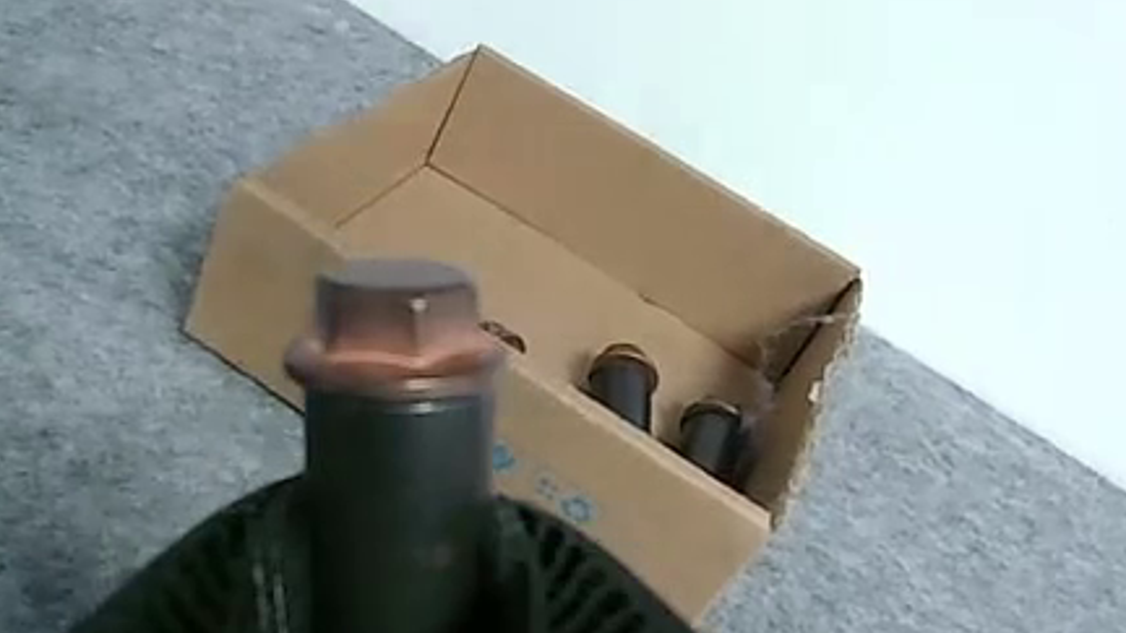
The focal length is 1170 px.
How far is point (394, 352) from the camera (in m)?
0.111
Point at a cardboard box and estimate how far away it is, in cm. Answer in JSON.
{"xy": [595, 240], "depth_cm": 41.1}
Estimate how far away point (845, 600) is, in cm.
32.9
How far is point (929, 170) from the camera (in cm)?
43.1
